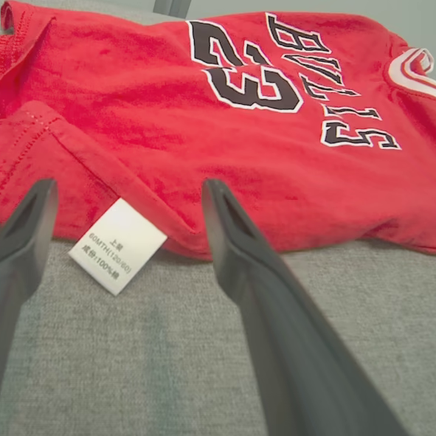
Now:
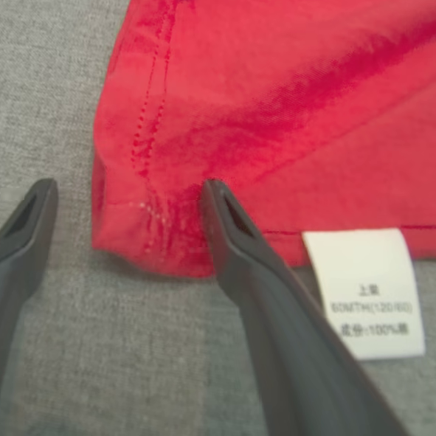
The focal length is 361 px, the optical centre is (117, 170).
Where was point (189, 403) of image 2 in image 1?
out of view
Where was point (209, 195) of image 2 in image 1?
on the gripper
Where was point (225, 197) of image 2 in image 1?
on the gripper
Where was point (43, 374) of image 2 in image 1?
out of view
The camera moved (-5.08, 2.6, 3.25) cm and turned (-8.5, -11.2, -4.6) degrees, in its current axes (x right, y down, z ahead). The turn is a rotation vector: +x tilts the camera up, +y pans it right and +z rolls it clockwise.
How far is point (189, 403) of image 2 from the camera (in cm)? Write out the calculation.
Match in image 1: out of view, so can't triangulate
Estimated depth ≈ 8.3 cm
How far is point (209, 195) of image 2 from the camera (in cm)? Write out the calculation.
Match in image 1: it moves with the camera, so can't triangulate
Estimated depth ≈ 9.5 cm
